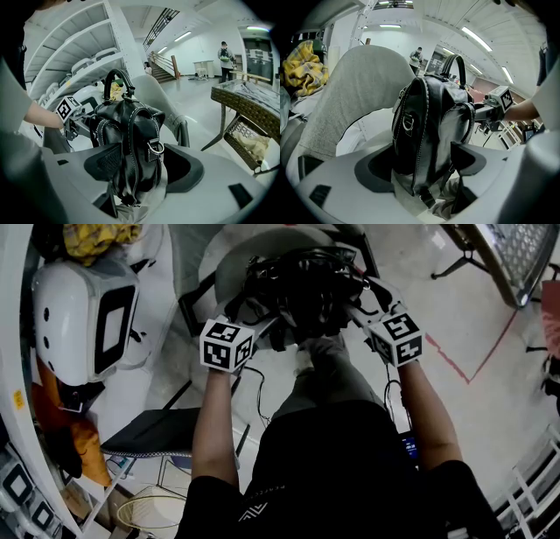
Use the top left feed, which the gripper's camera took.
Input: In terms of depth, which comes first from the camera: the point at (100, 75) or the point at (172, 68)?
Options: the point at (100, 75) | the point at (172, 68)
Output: the point at (100, 75)
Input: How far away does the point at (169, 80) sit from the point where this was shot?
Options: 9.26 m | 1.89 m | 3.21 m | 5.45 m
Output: 3.21 m
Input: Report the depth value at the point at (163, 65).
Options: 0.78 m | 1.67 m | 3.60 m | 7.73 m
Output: 3.60 m
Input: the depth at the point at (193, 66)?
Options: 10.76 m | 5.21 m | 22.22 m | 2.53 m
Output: 2.53 m
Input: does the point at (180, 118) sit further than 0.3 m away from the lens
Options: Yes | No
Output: No
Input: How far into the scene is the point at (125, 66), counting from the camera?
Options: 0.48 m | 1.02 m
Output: 0.48 m
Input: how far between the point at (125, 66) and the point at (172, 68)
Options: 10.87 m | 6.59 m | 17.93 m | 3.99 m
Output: 3.99 m
